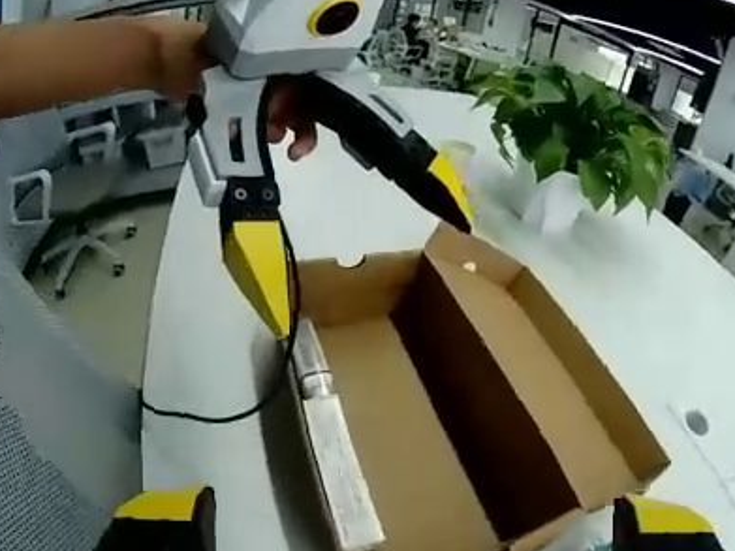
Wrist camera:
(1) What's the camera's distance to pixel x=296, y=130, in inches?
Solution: Somewhere near 9.6 in.
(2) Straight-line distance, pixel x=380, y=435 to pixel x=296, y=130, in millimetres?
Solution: That's roughly 255 mm.
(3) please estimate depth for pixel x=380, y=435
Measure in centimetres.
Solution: Close to 32.9 cm.
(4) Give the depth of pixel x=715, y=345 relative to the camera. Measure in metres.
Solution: I'd say 0.471 m.
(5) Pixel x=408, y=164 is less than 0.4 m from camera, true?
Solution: Yes.
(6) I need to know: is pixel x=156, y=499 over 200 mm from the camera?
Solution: No.
